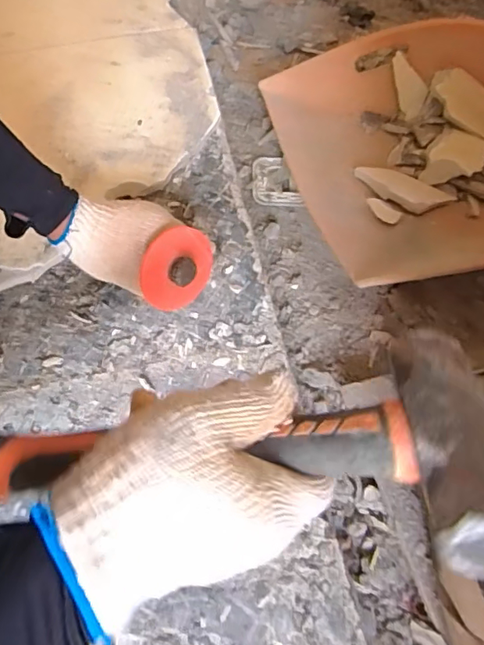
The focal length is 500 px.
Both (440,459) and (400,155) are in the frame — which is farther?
(400,155)

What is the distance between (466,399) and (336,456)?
66 mm

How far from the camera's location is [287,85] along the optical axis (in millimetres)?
716

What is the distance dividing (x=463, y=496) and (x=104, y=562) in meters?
0.14

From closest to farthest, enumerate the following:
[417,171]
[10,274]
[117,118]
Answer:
[10,274]
[117,118]
[417,171]

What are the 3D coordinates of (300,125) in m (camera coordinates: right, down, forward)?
(0.089, -0.292, 0.706)

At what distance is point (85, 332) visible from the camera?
1.704 feet

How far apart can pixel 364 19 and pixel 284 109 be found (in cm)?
34.9

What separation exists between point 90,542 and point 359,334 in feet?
1.49

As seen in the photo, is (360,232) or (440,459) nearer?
(440,459)

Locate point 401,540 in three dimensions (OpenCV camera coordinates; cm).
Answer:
(13.9, 18.1, 53.5)

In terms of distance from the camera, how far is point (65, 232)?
0.43 meters

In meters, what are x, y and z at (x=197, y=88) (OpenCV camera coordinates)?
(-0.059, -0.321, 0.633)

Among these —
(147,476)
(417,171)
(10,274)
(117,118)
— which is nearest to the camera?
(147,476)

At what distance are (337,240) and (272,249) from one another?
0.09 meters

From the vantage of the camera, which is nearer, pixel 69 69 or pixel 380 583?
pixel 380 583

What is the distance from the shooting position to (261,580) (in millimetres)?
462

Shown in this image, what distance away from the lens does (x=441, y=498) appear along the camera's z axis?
237 mm

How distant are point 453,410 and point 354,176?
0.49 meters

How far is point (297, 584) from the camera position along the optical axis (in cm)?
46.3

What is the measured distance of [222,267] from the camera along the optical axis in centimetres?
54.9

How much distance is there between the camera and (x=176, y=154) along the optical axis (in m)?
0.59

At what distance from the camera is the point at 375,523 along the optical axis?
1.811ft
